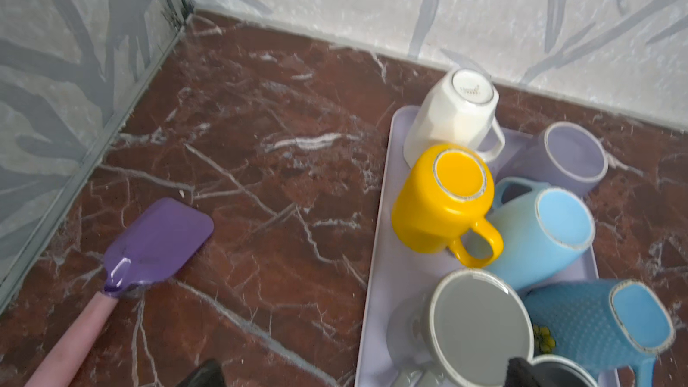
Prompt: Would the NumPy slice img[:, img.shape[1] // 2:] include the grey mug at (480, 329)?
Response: yes

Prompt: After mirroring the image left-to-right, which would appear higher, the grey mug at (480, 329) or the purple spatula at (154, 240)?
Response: the purple spatula

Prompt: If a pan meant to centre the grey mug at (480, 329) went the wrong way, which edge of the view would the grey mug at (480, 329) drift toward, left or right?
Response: right

